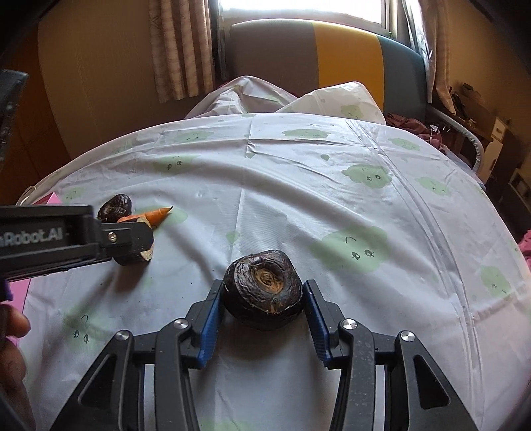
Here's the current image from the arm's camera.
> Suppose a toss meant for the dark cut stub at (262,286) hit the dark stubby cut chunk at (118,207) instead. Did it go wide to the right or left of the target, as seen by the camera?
left
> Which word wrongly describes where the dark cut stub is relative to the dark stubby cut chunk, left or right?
left
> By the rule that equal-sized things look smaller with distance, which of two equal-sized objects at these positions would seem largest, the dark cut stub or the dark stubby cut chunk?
the dark cut stub
